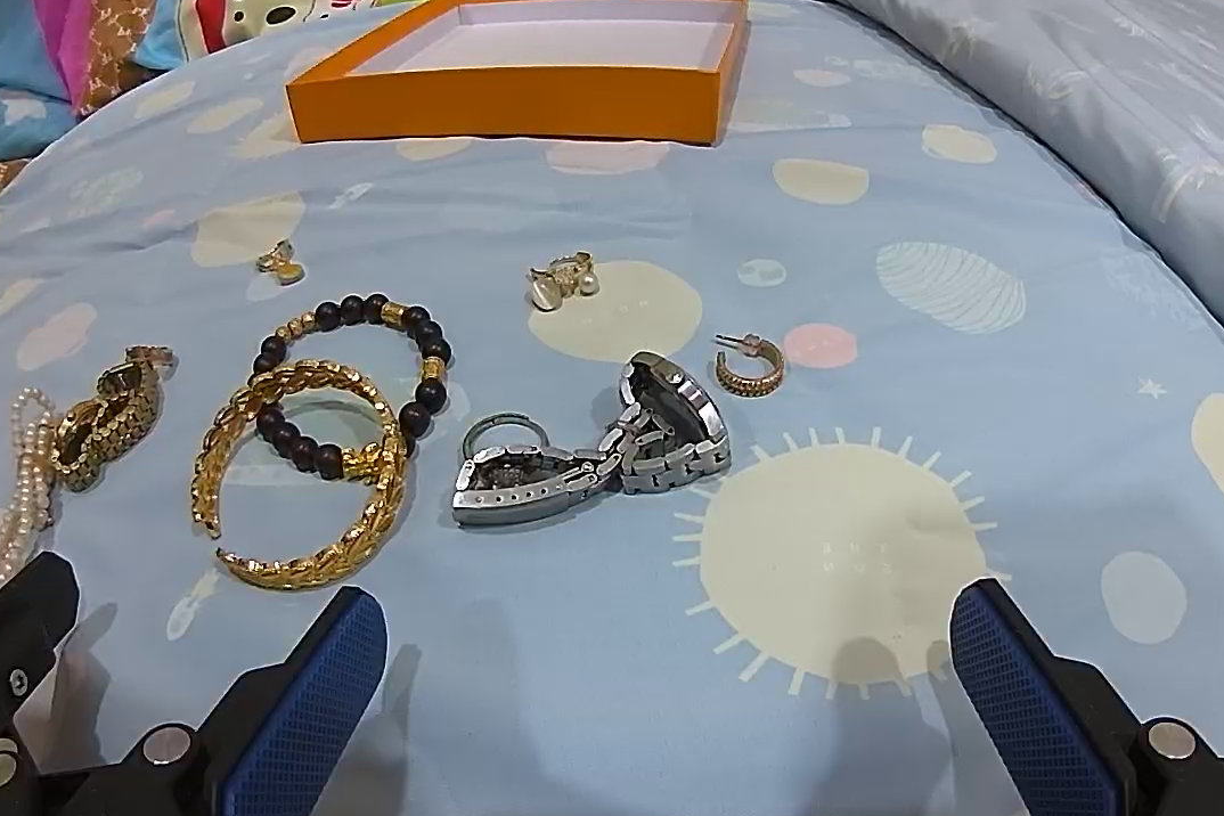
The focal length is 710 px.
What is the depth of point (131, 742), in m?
0.104
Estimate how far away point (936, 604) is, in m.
0.134
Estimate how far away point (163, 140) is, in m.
0.326
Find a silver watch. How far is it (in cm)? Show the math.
Pixel: (610, 449)
Opposite edges: (454, 488), (714, 401)
Size in the image = sqrt((714 - 454)^2 + (488 - 401)^2) = 274 px
True size ≈ 5.9 cm
Distance = focal length * true size / size in the image = 710 * 5.9 / 274 = 15.3 cm
